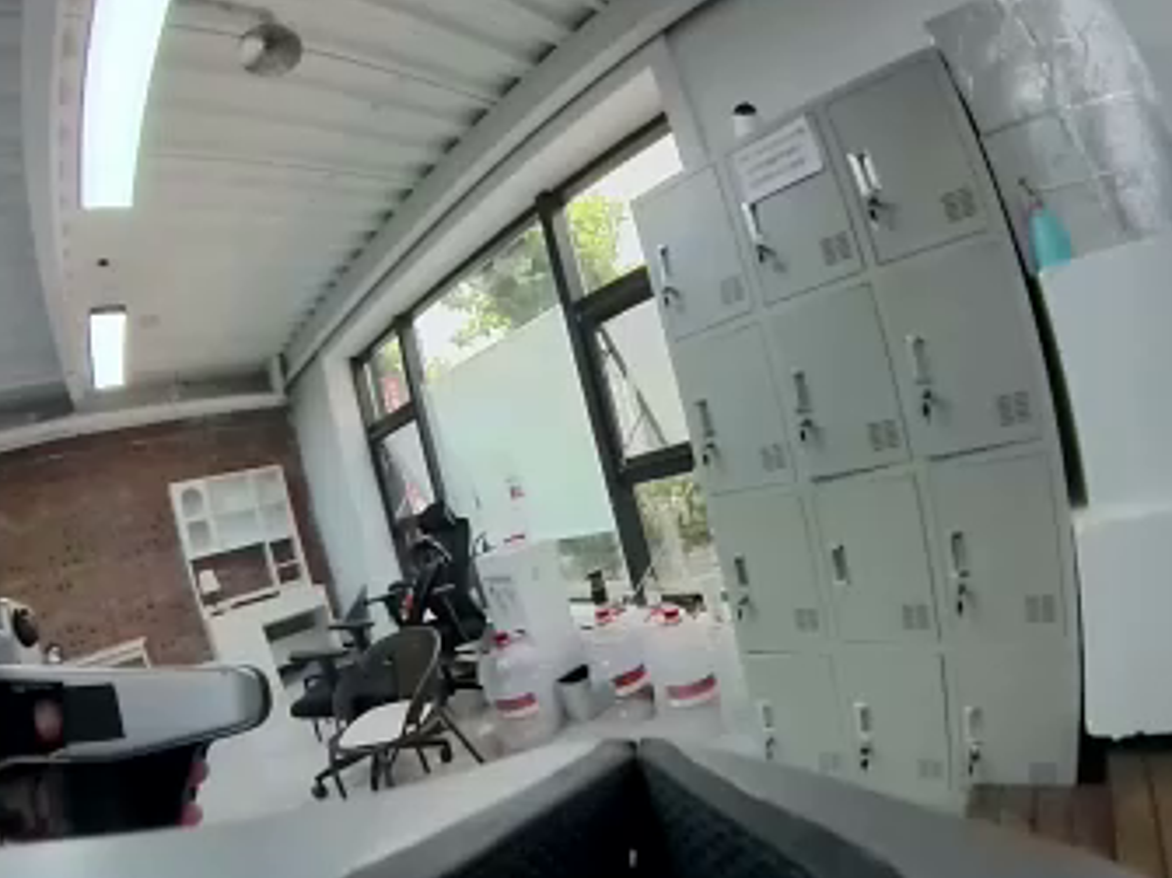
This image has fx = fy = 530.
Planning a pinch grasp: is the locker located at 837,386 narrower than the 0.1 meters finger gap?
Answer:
nope
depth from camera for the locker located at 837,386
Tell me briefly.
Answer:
Roughly 1.20 meters.
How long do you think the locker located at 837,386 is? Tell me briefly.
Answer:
Somewhere around 0.41 meters.
